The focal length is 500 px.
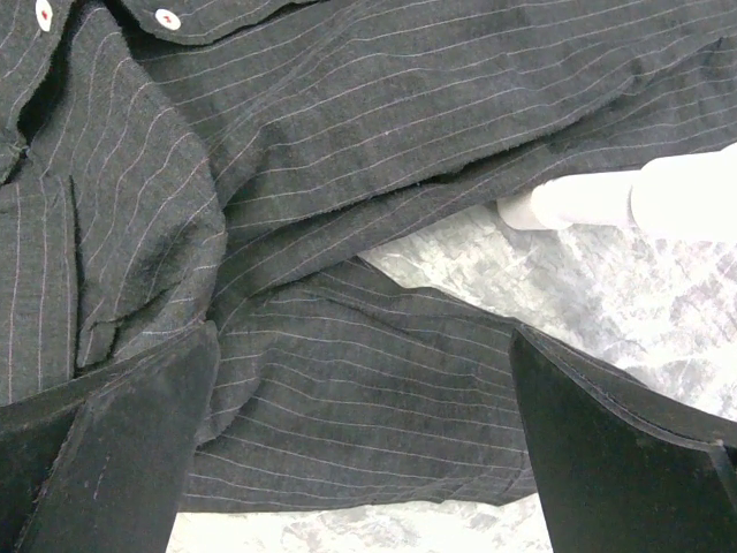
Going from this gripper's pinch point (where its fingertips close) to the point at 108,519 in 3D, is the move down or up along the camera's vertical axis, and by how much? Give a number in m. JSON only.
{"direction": "down", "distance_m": 0.026}

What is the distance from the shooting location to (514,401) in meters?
0.307

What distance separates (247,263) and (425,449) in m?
0.138

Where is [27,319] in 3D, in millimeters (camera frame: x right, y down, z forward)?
(-155, 20, 229)

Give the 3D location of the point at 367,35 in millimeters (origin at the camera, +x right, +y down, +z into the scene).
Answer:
(0, -113, 234)

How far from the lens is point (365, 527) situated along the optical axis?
310 mm

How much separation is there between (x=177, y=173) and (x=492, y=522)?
30.0 cm

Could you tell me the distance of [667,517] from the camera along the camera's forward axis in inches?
2.63

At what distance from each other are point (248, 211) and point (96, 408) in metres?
0.161

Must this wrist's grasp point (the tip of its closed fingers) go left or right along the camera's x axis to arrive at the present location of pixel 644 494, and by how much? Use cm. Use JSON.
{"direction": "right", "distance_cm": 4.3}

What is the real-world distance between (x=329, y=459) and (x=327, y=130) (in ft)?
0.540

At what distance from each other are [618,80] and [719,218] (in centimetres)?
17.0

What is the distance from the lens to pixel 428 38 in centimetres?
24.4

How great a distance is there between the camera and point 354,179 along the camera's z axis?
23.6cm

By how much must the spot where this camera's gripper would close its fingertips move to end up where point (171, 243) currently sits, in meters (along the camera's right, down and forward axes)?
(-0.077, -0.031, 0.051)

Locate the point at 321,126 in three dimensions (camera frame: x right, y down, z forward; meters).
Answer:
(-0.020, -0.066, 0.220)

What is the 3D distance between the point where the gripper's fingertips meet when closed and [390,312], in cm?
13.4

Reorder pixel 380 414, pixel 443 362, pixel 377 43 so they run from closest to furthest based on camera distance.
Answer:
pixel 377 43, pixel 380 414, pixel 443 362

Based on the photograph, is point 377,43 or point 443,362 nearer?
point 377,43

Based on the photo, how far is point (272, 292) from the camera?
268 mm

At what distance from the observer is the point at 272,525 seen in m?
0.292

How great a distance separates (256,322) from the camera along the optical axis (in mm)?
249

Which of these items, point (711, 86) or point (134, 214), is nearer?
point (134, 214)

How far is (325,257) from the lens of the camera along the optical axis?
25.6cm

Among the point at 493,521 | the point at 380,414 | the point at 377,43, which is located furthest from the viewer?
the point at 493,521

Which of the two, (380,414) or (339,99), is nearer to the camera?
(339,99)

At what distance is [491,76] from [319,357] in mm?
171
